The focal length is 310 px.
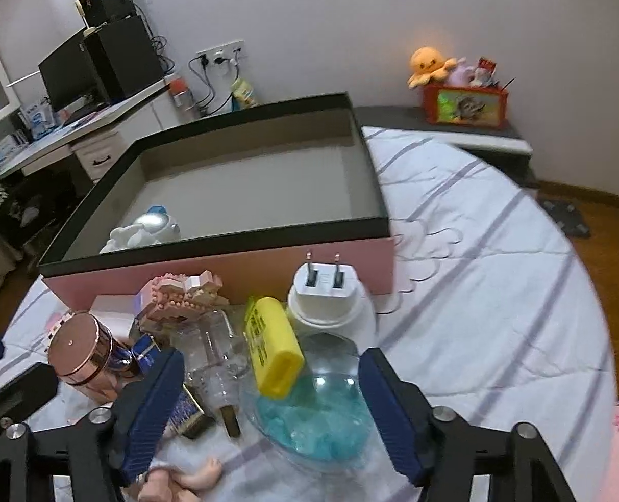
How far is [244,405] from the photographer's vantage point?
15.4 centimetres

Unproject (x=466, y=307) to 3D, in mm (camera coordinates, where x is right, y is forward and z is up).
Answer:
(97, 174, -32)

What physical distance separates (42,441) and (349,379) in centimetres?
14.1

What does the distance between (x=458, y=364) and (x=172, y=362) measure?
0.141 metres

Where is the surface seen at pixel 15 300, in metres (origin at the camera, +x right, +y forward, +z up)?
(-1.940, 1.388, -0.293)

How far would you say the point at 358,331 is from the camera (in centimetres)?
14.7

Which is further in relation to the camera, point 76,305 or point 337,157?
point 337,157

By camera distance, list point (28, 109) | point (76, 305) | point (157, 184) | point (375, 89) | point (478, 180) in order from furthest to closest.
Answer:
1. point (28, 109)
2. point (375, 89)
3. point (157, 184)
4. point (478, 180)
5. point (76, 305)

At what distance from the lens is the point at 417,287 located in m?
0.192

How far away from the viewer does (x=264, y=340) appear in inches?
4.72

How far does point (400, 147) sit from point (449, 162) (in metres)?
0.058

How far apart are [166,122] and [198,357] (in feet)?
4.431

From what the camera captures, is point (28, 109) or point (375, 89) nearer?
point (375, 89)

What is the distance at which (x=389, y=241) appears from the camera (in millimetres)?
165

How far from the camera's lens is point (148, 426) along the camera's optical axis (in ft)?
0.223

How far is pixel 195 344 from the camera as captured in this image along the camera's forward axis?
173 mm

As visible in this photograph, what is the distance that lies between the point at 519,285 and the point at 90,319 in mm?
272

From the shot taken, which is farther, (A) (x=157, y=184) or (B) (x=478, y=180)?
(A) (x=157, y=184)

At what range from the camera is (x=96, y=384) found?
140 mm

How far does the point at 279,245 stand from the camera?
17.1 cm

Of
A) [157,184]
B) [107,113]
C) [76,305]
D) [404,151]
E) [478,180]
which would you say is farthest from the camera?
[107,113]

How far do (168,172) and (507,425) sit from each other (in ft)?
1.407

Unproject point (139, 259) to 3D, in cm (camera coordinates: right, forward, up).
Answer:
(-10.9, 18.2, -0.4)
